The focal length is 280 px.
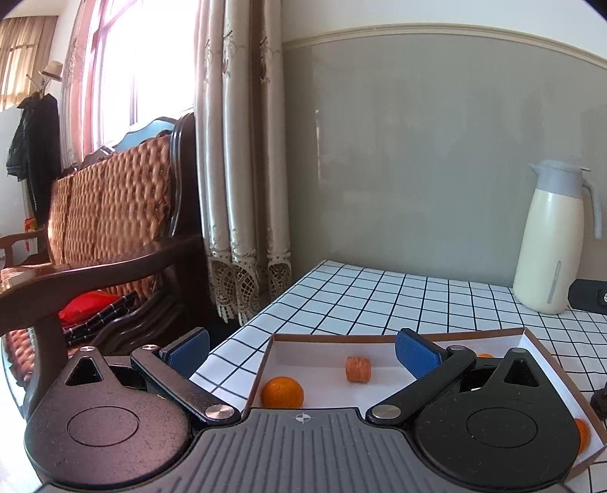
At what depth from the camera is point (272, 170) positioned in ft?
1.90

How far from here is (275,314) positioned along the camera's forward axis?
43.4cm

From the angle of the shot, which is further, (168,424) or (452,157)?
(452,157)

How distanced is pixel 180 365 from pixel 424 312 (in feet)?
1.33

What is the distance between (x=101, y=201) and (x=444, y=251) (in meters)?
1.11

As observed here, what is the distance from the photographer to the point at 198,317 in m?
0.71

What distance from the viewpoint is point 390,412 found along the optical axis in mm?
61

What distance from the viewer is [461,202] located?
0.50 metres

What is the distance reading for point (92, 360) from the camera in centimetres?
7.3

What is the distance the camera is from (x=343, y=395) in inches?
10.52

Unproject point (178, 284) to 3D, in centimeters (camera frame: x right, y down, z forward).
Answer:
(-31.0, 5.5, 65.2)

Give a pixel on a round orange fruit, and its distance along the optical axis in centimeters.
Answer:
(282, 391), 23.8 centimeters

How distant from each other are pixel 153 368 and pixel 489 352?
1.158 ft

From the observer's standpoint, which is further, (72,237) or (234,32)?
(72,237)

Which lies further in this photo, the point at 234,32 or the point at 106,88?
the point at 106,88

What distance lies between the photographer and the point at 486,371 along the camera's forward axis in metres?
0.08

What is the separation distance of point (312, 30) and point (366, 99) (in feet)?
0.79

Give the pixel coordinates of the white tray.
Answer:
(546, 358)

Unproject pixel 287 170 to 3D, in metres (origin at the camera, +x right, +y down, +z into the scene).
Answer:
(-0.039, -0.219, 0.650)
